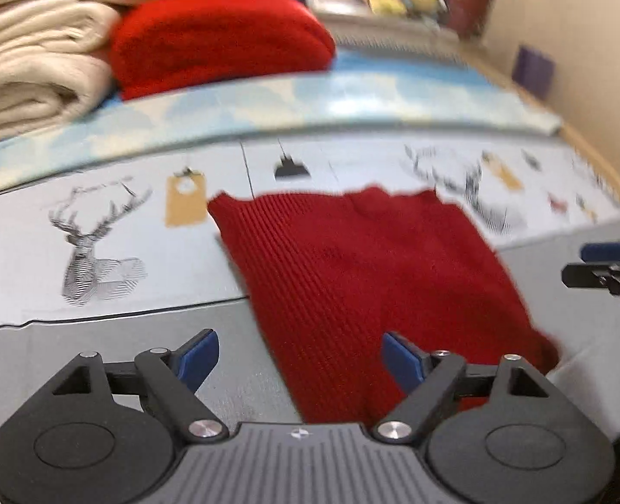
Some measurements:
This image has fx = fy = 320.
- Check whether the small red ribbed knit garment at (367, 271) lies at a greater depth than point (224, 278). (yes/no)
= no
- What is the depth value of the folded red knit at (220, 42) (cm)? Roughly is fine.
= 61
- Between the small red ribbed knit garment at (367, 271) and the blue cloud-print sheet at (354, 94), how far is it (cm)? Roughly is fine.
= 59
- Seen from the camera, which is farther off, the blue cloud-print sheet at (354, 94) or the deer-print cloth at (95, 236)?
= blue cloud-print sheet
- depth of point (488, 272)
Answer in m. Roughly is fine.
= 0.30
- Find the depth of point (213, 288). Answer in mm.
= 341
